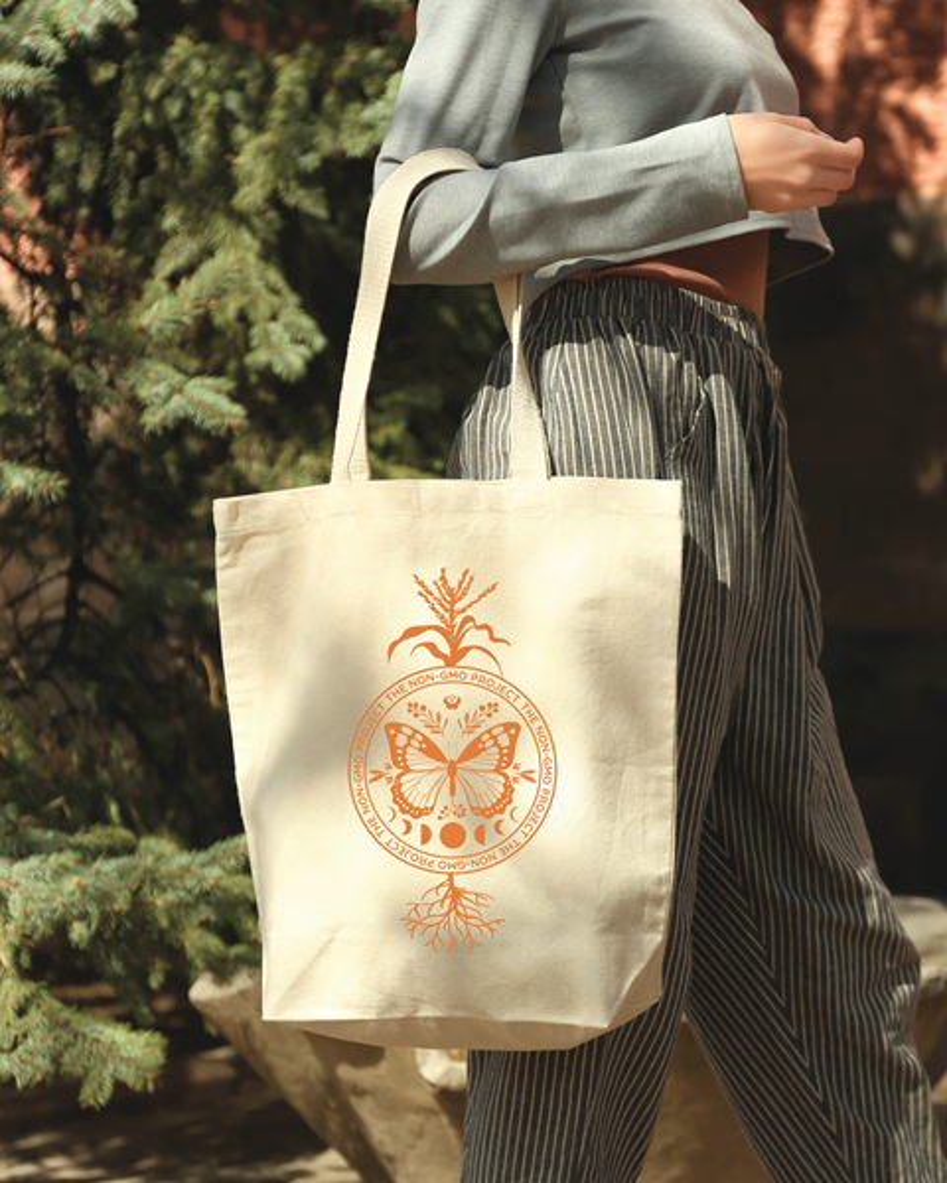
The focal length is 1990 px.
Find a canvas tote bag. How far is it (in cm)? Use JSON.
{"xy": [452, 726], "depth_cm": 154.8}
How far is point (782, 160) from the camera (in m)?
1.585
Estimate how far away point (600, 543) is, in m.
1.553
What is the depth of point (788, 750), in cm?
177.5
